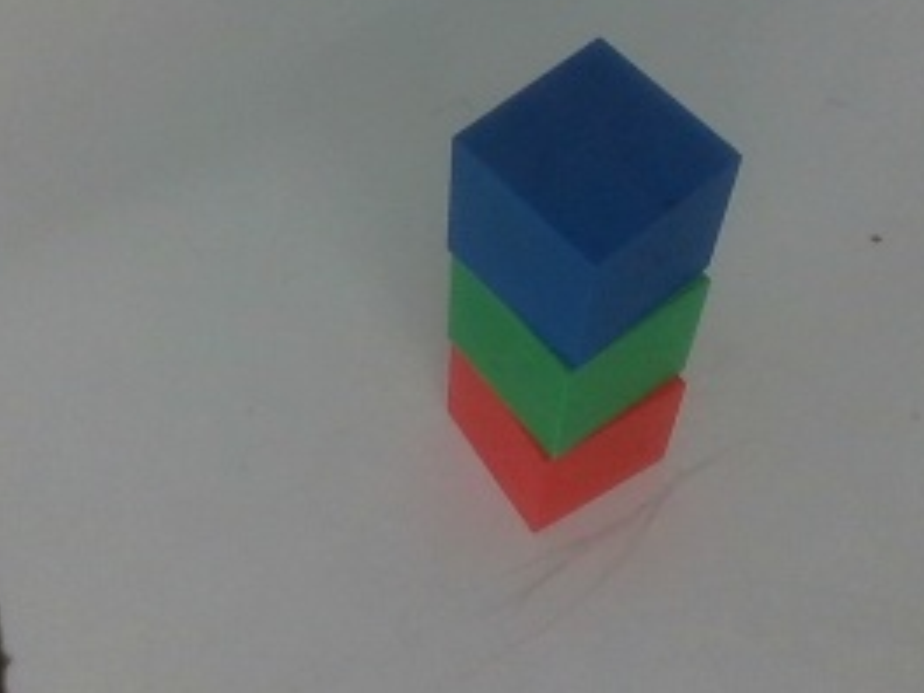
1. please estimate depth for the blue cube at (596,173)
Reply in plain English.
36.9 cm or so.
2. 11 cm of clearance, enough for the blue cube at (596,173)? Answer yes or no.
yes
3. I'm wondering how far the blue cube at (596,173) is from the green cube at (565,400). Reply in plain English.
Roughly 7.4 cm in a straight line.
